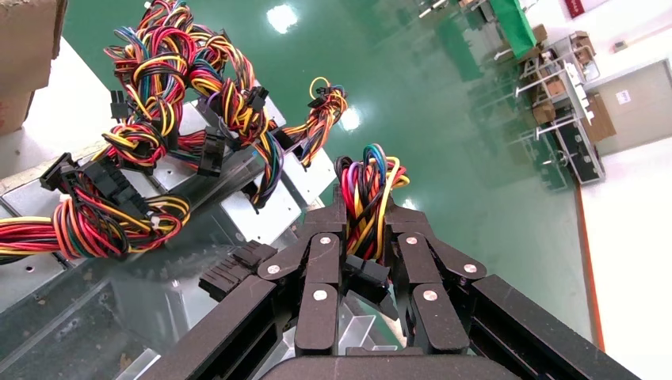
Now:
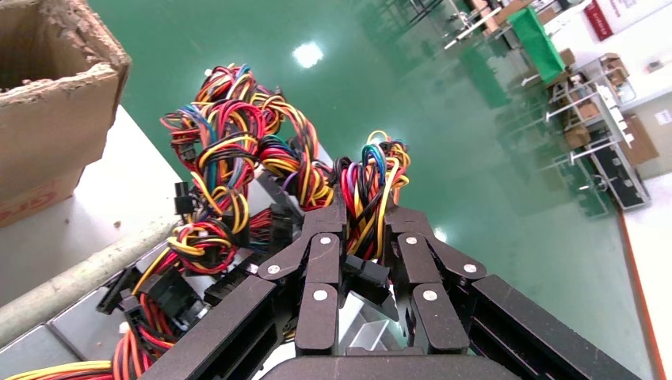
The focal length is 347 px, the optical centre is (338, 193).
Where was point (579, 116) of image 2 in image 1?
[547, 93]
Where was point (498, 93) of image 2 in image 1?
[471, 66]
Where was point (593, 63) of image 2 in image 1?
[564, 41]
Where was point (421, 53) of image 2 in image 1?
[396, 21]
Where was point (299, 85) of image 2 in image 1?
[270, 47]
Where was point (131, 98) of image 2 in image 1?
[89, 49]
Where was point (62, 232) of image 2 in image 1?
[13, 161]
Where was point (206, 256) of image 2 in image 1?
[137, 149]
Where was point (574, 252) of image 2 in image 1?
[532, 223]
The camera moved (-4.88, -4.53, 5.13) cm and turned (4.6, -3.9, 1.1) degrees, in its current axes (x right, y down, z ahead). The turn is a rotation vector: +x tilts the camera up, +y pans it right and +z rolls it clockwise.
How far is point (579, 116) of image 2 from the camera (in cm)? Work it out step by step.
In image 1: (547, 93)
Lens distortion: small
Corrected for the turn = (547, 93) rotated by (-4.6, 3.9, -1.1) degrees = (574, 115)
Disparity in x = 574 - 579 = -5 px, too small to triangulate
Depth by eye ≈ 526.3 cm
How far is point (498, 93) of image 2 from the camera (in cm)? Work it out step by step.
In image 1: (471, 66)
Lens distortion: small
Corrected for the turn = (471, 66) rotated by (-4.6, 3.9, -1.1) degrees = (493, 91)
Disparity in x = 493 - 498 = -5 px, too small to triangulate
Depth by eye ≈ 463.2 cm
